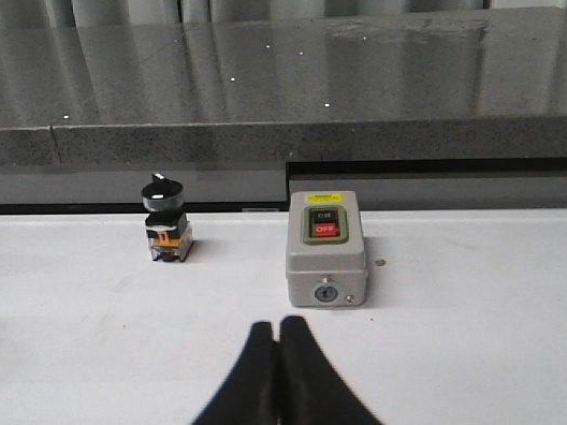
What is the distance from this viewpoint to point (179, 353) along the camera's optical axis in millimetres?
362

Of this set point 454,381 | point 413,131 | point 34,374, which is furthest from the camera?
point 413,131

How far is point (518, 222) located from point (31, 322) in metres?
0.421

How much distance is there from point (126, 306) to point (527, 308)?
29.8 centimetres

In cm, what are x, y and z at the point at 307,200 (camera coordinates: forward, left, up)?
(44.4, -2.0, 1.0)

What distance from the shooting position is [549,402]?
31.1cm

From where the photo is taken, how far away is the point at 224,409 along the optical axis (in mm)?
77

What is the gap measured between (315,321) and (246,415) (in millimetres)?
314

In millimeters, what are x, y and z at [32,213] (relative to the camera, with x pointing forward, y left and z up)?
(561, 267, -1)

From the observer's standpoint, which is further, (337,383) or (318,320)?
(318,320)

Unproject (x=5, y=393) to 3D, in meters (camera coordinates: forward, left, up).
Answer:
(0.335, 0.176, -0.115)

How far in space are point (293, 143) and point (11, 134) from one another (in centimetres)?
27.1

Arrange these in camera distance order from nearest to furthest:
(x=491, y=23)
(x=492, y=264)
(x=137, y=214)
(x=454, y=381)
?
(x=454, y=381) < (x=492, y=264) < (x=137, y=214) < (x=491, y=23)

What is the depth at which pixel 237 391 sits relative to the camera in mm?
82

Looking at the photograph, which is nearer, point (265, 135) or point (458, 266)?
point (458, 266)

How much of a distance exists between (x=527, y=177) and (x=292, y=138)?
0.223m

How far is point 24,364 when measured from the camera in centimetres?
35.8

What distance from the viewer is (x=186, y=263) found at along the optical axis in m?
0.458

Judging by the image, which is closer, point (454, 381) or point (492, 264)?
point (454, 381)

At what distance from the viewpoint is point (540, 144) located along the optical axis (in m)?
0.470

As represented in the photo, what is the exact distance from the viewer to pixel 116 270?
17.83 inches

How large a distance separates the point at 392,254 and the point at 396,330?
96 millimetres

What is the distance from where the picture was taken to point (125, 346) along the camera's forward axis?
0.370 m
